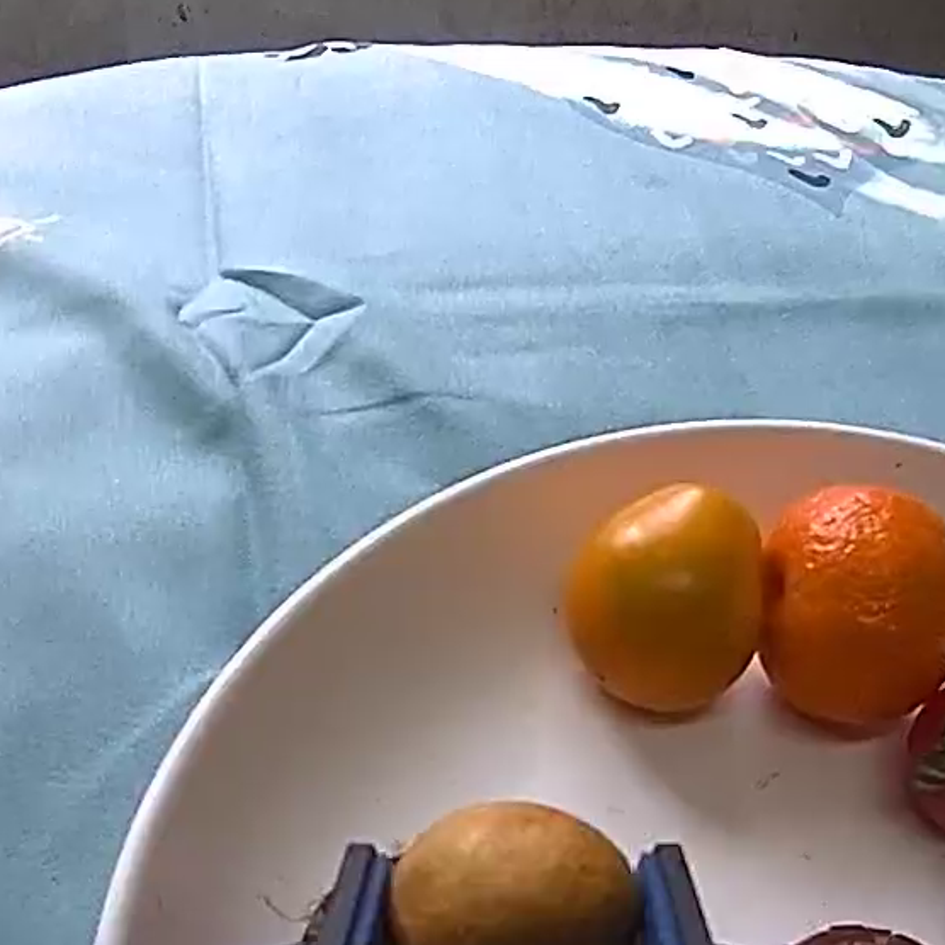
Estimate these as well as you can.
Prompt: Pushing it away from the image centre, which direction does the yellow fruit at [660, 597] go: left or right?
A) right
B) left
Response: A)

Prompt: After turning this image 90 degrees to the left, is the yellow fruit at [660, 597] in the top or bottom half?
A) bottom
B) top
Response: B)

